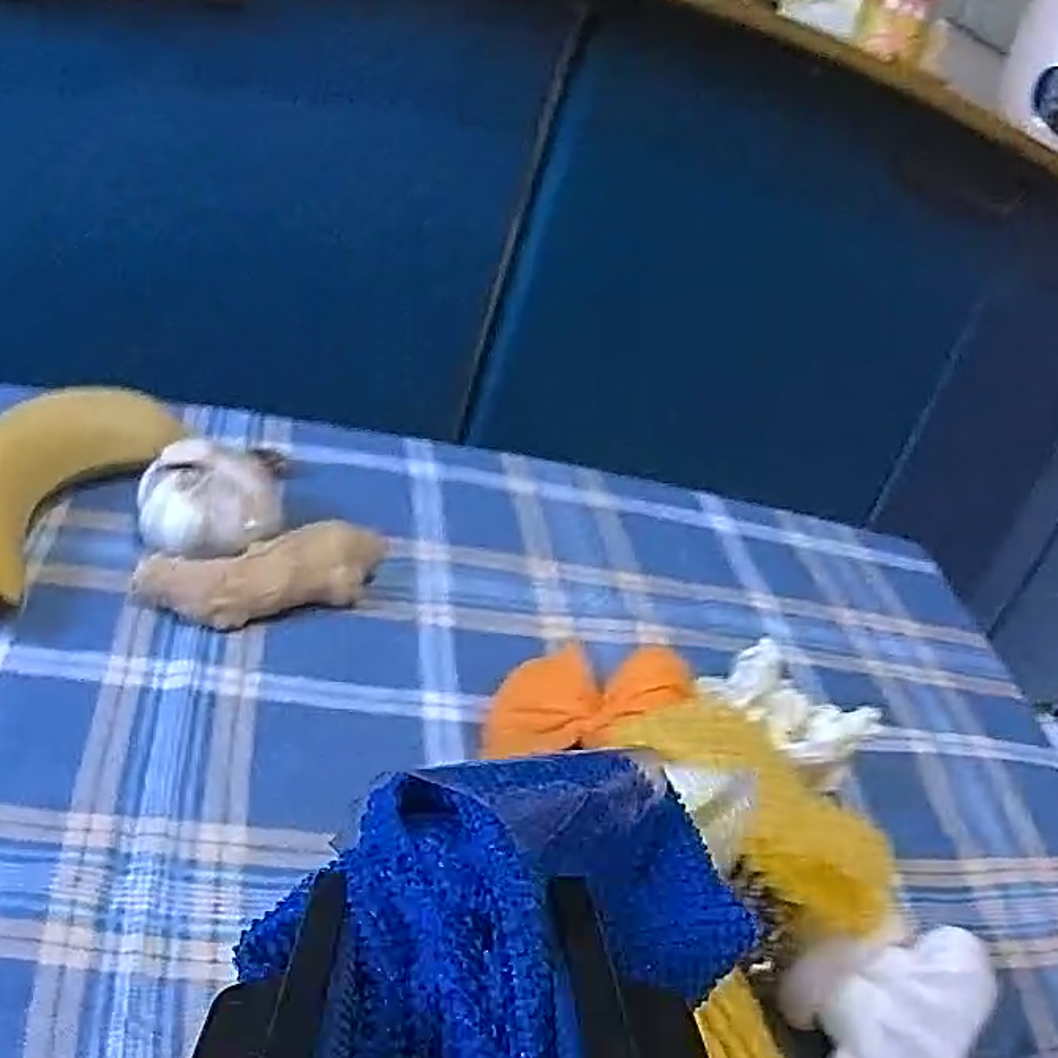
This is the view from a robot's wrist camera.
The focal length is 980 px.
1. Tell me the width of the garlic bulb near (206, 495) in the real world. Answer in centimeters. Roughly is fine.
5
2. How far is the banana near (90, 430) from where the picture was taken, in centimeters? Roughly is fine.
36
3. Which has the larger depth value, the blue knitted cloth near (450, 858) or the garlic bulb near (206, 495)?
garlic bulb
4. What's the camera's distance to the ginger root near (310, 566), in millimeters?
339
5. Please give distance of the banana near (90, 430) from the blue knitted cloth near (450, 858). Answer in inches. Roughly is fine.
12
